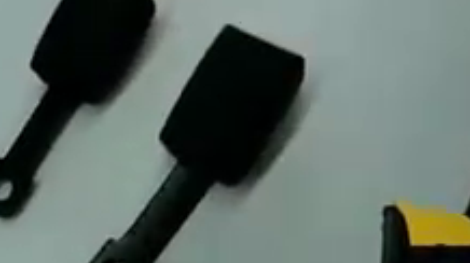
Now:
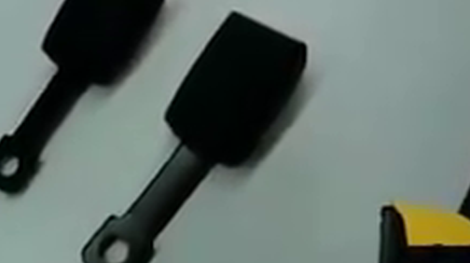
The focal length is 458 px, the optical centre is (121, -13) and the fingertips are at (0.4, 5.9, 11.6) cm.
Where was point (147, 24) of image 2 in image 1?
[138, 39]
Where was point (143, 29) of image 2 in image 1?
[134, 43]
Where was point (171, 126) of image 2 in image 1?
[167, 145]
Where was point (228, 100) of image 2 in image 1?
[225, 117]
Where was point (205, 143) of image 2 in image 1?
[203, 162]
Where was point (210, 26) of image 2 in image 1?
[204, 40]
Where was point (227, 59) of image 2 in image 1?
[222, 75]
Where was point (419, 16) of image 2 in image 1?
[416, 17]
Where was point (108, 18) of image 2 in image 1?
[98, 34]
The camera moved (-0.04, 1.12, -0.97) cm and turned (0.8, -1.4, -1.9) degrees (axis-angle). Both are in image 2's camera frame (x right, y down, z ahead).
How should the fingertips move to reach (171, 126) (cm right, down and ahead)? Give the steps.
Same point in image 1: (167, 145)
Lens distortion: too large to triangulate
Estimated depth ≈ 22.8 cm
Right of the camera ≈ 2.6 cm
Down from the camera ≈ 7.2 cm
Offset = (right, down, depth) - fingertips = (2.6, 7.2, 22.8) - (0.4, 5.9, 11.6) = (2.2, 1.3, 11.2) cm
Between the fingers? no
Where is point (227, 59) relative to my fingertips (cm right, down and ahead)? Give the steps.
Same point in image 1: (222, 75)
Lens distortion: small
Corrected for the turn = (222, 75) rotated by (-0.8, 1.4, 1.9) degrees = (231, 86)
Disparity in y = 86 - 59 = 27 px
Pixels from centre = 86 - (-13) = 99 px
Depth = (focal length · move down - pixels from centre · move ahead) / disparity = (458 · 1.12 - 99 · (-0.97)) / 27 = (512.96 - (-96.03)) / 27 = 608.99 / 27 = 22.6 cm
Right of the camera ≈ 5.4 cm
Down from the camera ≈ 3.6 cm
Offset = (right, down, depth) - fingertips = (5.4, 3.6, 22.6) - (0.4, 5.9, 11.6) = (5.0, -2.3, 11.0) cm
Between the fingers? no
